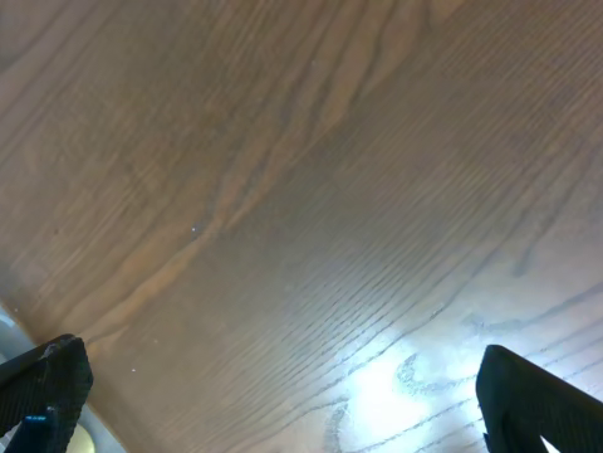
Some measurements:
What's the z-distance of the spot at column 572, row 44 from the camera?
(A) 281 millimeters
(B) 197 millimeters

A

Which is the far one, the spot at column 582, row 81 or the spot at column 103, row 128?
(A) the spot at column 103, row 128
(B) the spot at column 582, row 81

A

Distance of the spot at column 156, row 118 from the lens?
(A) 337 millimeters
(B) 1193 millimeters
(C) 634 millimeters

A

Distance of the spot at column 215, row 423 from the lens?
(A) 385 millimeters
(B) 204 millimeters

A

Estimate depth: the spot at column 170, row 156.
(A) 159 millimeters
(B) 341 millimeters

B

Please estimate how far the spot at column 411, row 57 lies from the spot at column 156, row 118.
(A) 420 millimeters
(B) 208 millimeters
(C) 850 millimeters

B

